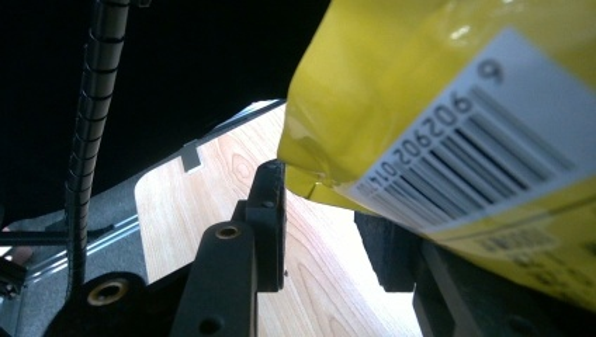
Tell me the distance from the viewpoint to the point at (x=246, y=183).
Approx. 331 mm
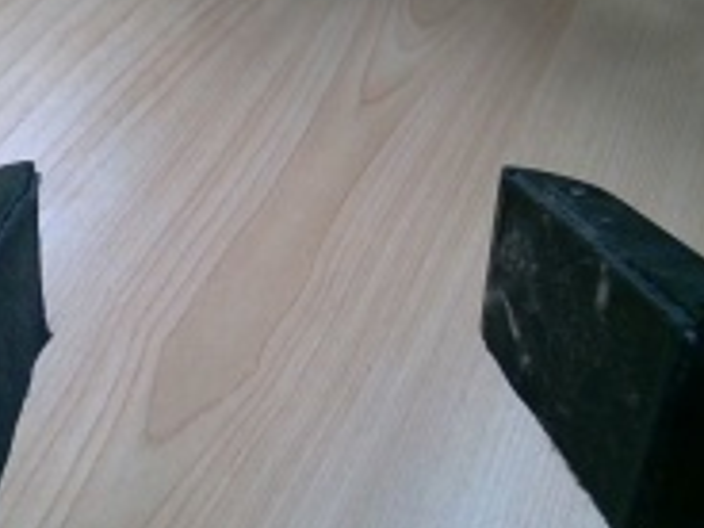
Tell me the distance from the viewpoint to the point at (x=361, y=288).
Approx. 233 mm
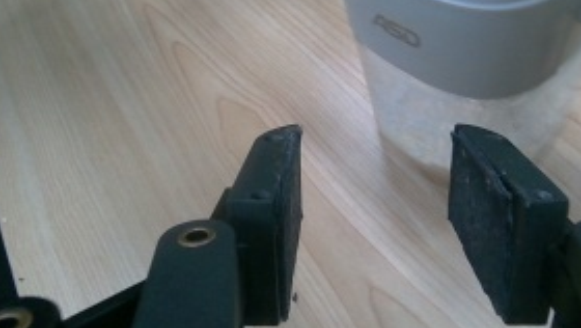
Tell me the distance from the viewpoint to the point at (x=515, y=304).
Approx. 75 mm
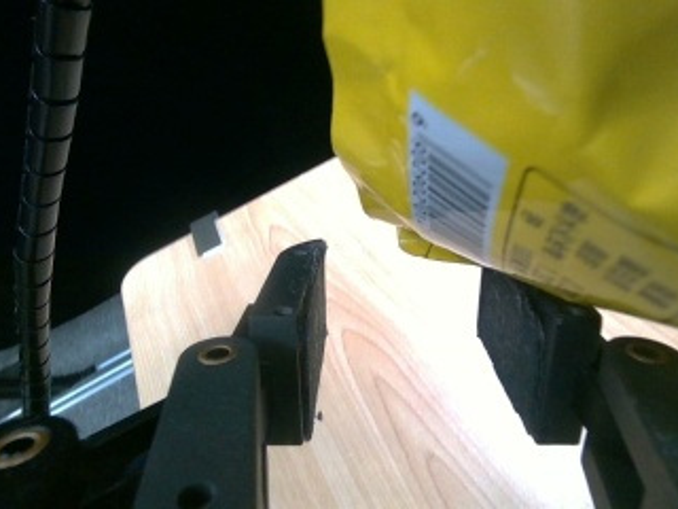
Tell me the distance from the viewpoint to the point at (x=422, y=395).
Approx. 231 mm
